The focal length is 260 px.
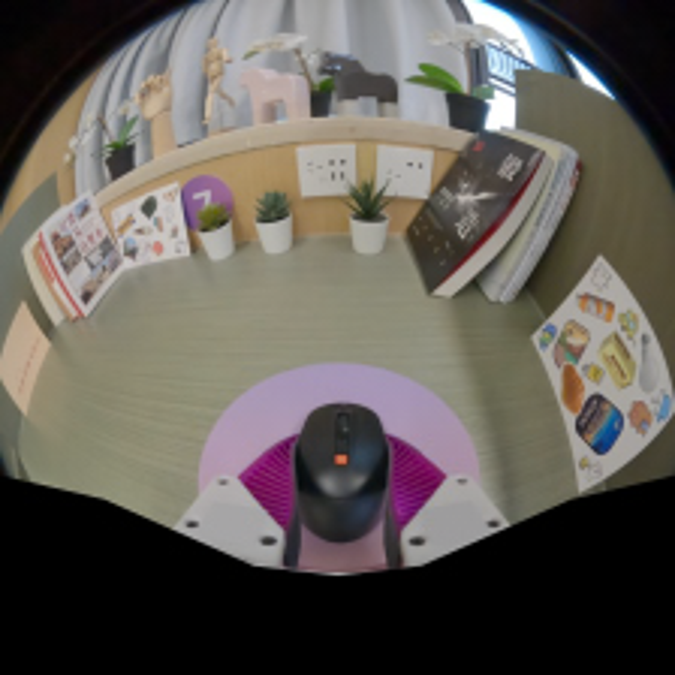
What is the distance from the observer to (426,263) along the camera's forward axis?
348 millimetres

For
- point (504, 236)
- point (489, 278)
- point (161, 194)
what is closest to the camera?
point (504, 236)

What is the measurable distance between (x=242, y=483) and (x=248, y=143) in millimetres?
435

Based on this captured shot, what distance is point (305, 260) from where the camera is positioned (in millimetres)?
388

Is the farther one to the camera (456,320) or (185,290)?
(185,290)

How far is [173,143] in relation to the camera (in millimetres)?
332

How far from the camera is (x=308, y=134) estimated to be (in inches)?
12.06

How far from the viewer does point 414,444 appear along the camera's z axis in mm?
196

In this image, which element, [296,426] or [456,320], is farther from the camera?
[456,320]

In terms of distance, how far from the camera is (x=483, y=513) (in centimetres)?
6.6

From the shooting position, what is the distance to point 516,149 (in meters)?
0.190

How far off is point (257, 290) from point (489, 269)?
0.319 meters

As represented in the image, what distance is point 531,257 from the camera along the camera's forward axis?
0.842 ft

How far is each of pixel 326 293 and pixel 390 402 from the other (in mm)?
167

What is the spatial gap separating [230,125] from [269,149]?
399mm

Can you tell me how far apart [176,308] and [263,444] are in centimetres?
25.2

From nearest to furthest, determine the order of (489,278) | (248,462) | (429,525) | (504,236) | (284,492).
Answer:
(429,525)
(284,492)
(248,462)
(504,236)
(489,278)

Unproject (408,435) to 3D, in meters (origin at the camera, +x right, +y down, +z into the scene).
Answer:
(0.058, 0.082, 0.202)

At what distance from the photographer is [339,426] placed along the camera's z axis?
0.131 m

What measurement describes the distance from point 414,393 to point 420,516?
6.35 inches

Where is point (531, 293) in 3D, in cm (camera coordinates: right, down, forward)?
(30.2, -6.7, 32.4)

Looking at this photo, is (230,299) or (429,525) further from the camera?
(230,299)

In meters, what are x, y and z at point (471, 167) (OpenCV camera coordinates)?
(0.189, -0.240, 0.278)
